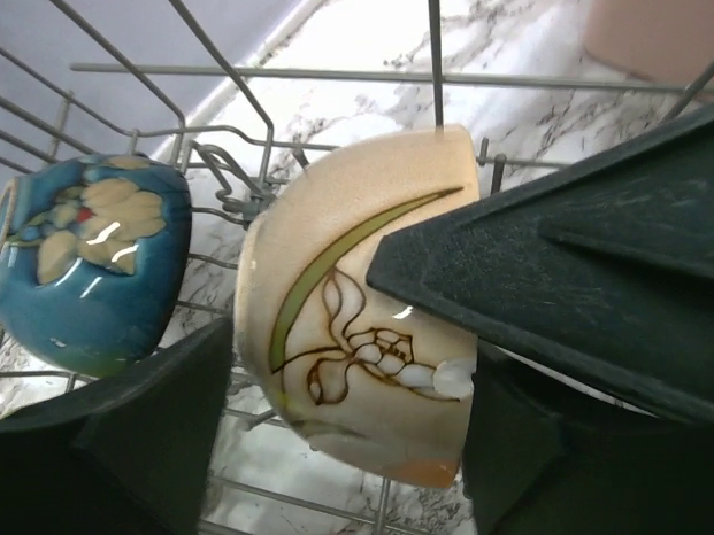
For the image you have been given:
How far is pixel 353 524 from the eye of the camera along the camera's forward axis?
0.271 meters

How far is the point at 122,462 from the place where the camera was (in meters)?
0.080

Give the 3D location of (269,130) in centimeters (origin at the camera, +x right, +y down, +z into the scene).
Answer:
(-6.1, -9.6, 31.7)

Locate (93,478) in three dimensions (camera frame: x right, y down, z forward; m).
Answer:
(-0.042, 0.034, 0.071)

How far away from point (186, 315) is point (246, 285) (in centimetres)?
22.3

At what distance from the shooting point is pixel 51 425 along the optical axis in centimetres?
6.5

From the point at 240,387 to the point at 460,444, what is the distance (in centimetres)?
21.7

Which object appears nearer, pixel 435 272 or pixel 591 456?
pixel 591 456

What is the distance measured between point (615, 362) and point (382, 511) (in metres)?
0.232

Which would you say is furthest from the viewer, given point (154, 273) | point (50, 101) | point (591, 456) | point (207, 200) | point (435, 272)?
point (207, 200)

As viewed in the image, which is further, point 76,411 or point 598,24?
point 598,24

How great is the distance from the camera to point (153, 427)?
92 millimetres

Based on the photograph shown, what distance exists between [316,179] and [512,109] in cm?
23.7

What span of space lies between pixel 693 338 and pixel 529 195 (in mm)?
38

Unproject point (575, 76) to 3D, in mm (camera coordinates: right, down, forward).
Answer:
(148, -130, 304)

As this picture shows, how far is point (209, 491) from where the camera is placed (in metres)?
0.293

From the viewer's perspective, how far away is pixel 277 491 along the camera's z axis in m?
0.284

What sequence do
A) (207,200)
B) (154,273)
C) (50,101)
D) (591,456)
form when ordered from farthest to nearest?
(207,200) → (50,101) → (154,273) → (591,456)

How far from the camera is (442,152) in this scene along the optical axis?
114mm

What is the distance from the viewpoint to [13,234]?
19.1 cm

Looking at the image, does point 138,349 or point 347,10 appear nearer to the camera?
point 138,349

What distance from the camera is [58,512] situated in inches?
2.56

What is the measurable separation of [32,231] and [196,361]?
130 millimetres
